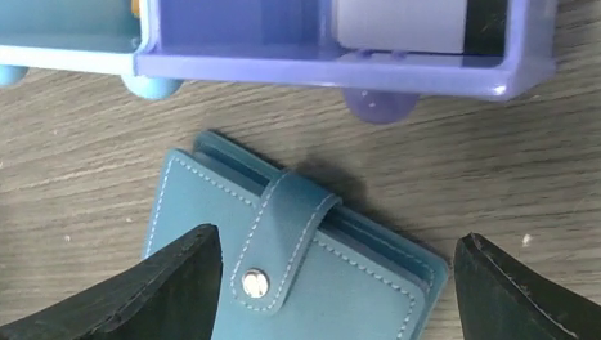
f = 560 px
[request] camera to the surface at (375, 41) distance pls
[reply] approx. 15.3 centimetres
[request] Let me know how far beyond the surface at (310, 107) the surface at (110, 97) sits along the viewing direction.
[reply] approx. 5.1 centimetres
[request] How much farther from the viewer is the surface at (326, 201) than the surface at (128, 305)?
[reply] approx. 8.2 centimetres
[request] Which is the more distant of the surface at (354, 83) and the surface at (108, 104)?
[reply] the surface at (108, 104)
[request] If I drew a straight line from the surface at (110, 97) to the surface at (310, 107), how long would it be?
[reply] approx. 9.7 centimetres
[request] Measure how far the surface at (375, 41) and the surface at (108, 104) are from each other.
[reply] approx. 13.2 centimetres
